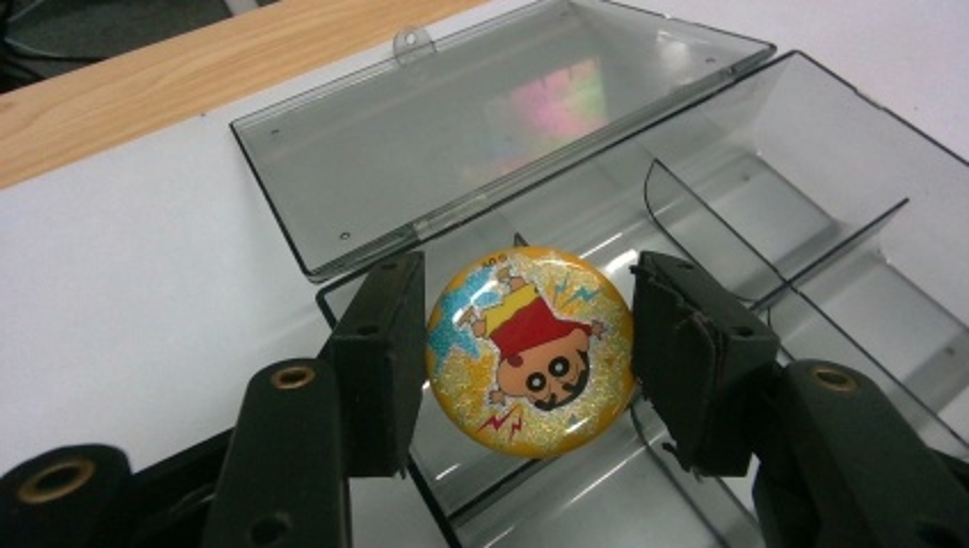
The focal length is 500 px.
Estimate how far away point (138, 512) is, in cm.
5.6
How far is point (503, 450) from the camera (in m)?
0.083
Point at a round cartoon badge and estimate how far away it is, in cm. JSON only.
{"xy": [529, 325], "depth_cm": 9.2}
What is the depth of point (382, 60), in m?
0.238
